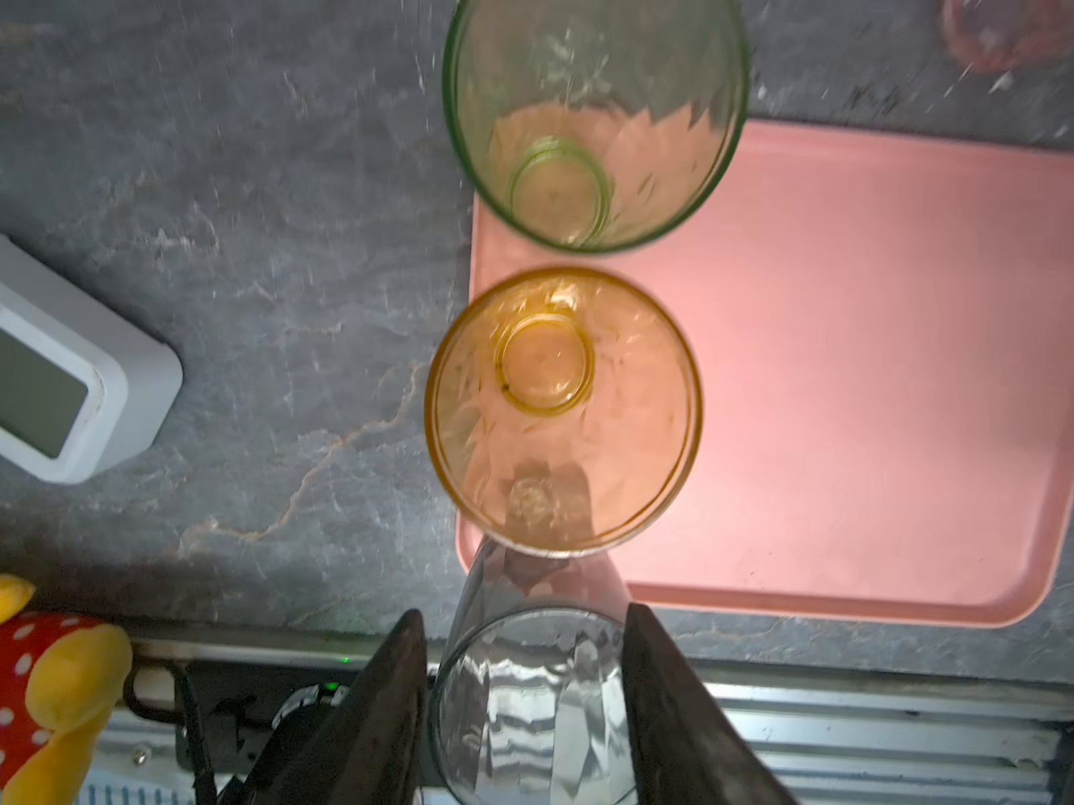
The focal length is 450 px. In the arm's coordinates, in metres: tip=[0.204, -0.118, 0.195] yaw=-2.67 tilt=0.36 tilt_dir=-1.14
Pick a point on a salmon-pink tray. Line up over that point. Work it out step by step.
Salmon-pink tray: at (891, 283)
Spot straight below the gripper: (518, 540)
Offset right in the picture: about 0.225 m
Offset up in the picture: about 0.086 m
Picture right, in the arm's axes = (cos(yaw), sin(yaw)) = (cos(-2.67), sin(-2.67)) = (-0.891, -0.454)
Picture up, in the arm's axes = (-sin(yaw), cos(yaw)) = (0.454, -0.891)
Move = offset right * picture right + offset up * picture up = 0.225 * (-0.891, -0.454) + 0.086 * (0.454, -0.891) = (-0.161, -0.179) m
Target = tip + move = (0.204, -0.118) + (-0.161, -0.179) = (0.043, -0.297) m
Distance to move = sqrt((-0.161)^2 + (-0.179)^2) = 0.241 m
Lined up to begin with (within 0.02 m)? 0.241 >= 0.02, so no
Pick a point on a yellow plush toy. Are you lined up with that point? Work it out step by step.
Yellow plush toy: at (0, 694)
Spot straight below the gripper: (518, 540)
Offset right in the picture: about -0.271 m
Offset up in the picture: about -0.118 m
Picture right, in the arm's axes = (cos(yaw), sin(yaw)) = (cos(-2.67), sin(-2.67)) = (-0.891, -0.454)
Picture up, in the arm's axes = (-sin(yaw), cos(yaw)) = (0.454, -0.891)
Move = offset right * picture right + offset up * picture up = -0.271 * (-0.891, -0.454) + (-0.118) * (0.454, -0.891) = (0.188, 0.228) m
Target = tip + move = (0.204, -0.118) + (0.188, 0.228) = (0.392, 0.110) m
Distance to move = sqrt(0.188^2 + 0.228^2) = 0.296 m
Lined up (within 0.02 m)? 0.296 >= 0.02, so no
